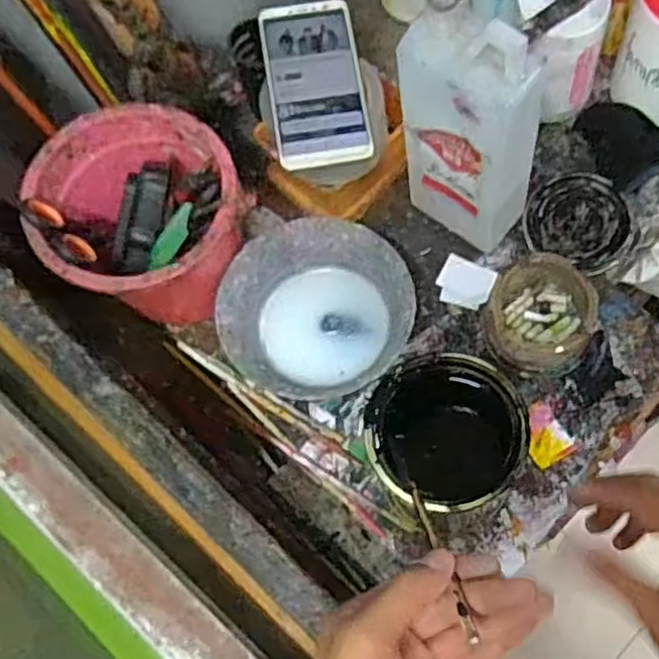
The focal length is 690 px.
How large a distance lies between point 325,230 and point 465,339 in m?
0.152

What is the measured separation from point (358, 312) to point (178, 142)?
0.190 metres

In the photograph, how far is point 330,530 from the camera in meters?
0.571

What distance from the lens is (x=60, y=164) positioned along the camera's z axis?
60.2 cm

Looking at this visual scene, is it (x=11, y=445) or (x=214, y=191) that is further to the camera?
(x=214, y=191)

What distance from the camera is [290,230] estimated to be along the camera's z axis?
62.5 centimetres

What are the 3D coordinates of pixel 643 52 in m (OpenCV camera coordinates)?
(0.279, -0.244, 0.609)

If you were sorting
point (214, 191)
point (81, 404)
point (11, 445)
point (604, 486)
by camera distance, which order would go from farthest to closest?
point (214, 191), point (81, 404), point (11, 445), point (604, 486)

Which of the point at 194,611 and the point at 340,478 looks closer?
the point at 194,611

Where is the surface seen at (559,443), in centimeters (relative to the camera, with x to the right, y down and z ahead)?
(19.8, 9.8, 56.8)

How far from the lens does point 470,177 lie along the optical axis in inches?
22.75

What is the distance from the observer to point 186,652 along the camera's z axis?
376 millimetres

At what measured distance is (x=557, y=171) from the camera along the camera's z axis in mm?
677

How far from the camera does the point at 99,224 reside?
632 millimetres

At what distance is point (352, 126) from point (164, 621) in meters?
0.403

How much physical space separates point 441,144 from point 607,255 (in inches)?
7.54

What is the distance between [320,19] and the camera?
2.091 ft

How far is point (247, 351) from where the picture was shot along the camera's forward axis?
1.950 ft

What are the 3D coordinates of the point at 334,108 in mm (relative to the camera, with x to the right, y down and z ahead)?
(10, -177, 609)

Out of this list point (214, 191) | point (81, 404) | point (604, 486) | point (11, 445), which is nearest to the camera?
point (604, 486)

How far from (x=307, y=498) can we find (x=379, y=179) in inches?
11.98

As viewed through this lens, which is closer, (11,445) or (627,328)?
(11,445)

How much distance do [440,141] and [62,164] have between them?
28.7 cm
